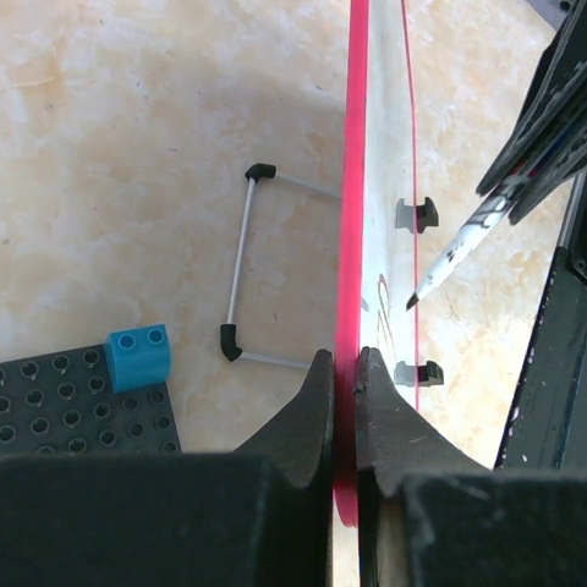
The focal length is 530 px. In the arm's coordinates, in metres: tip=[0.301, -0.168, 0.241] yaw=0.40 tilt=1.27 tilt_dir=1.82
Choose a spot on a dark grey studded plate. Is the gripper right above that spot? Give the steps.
Dark grey studded plate: at (44, 428)
Spot straight below the gripper: (194, 437)
Offset right in the image ≈ -0.086 m
Offset up in the image ≈ -0.001 m
Image right, in the arm's axes = (cos(yaw), sin(yaw)) = (cos(0.40), sin(0.40)) = (0.921, 0.389)
Image up, in the arm's axes = (-sin(yaw), cos(yaw)) = (-0.389, 0.921)
Move = offset right × image right + offset up × image up = -0.086 × (0.921, 0.389) + (-0.001) × (-0.389, 0.921) = (-0.079, -0.034) m
Goal = tip + move = (0.301, -0.168) + (-0.079, -0.034) = (0.222, -0.202) m
Length of the move = √((-0.079)² + (-0.034)²) = 0.086 m
Lined up (within 0.02 m)? 0.086 ≥ 0.02, so no
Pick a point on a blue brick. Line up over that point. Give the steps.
Blue brick: at (140, 355)
Spot straight below the gripper: (194, 437)
Offset right in the image ≈ -0.043 m
Offset up in the image ≈ 0.040 m
Image right, in the arm's axes = (cos(yaw), sin(yaw)) = (cos(0.40), sin(0.40)) = (0.921, 0.389)
Image up, in the arm's axes = (-sin(yaw), cos(yaw)) = (-0.389, 0.921)
Move = offset right × image right + offset up × image up = -0.043 × (0.921, 0.389) + 0.040 × (-0.389, 0.921) = (-0.055, 0.020) m
Goal = tip + move = (0.301, -0.168) + (-0.055, 0.020) = (0.246, -0.148) m
Length of the move = √((-0.055)² + 0.020²) = 0.059 m
Lined up to begin with (within 0.02 m)? 0.059 ≥ 0.02, so no
